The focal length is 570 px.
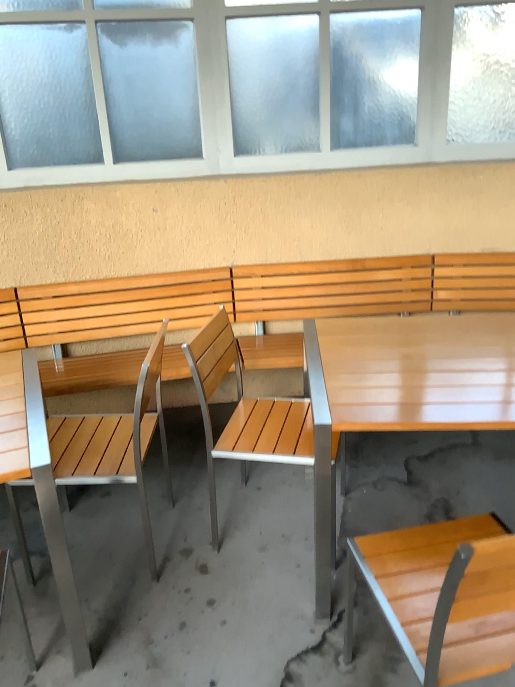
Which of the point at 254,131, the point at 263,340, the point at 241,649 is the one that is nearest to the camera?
the point at 241,649

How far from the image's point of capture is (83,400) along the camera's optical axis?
281cm

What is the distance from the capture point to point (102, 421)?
2260 mm

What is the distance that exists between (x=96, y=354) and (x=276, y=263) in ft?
3.48

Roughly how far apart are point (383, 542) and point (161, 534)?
105 cm

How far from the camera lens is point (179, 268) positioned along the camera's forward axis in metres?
3.01

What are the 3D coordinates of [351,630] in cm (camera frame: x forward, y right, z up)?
(180, 30, -93)

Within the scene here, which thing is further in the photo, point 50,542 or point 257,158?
point 257,158

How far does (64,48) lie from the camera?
2.74m

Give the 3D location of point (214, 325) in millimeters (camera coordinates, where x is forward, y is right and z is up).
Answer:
(2262, -166, 45)

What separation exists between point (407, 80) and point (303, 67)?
0.55 meters

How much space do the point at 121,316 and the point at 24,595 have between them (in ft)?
4.57

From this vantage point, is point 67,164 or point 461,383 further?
point 67,164

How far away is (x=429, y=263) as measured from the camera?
10.0ft

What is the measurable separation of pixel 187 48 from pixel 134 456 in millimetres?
2050

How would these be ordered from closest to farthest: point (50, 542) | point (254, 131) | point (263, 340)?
point (50, 542), point (263, 340), point (254, 131)

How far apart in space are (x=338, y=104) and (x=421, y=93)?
427 mm

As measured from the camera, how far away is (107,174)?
114 inches

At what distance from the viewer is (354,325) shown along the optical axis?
7.67 feet

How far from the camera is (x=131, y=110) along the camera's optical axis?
9.50ft

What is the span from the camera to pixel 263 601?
6.36 feet

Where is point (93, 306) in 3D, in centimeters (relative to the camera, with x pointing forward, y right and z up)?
(291, -83, 15)

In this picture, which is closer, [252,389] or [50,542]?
[50,542]
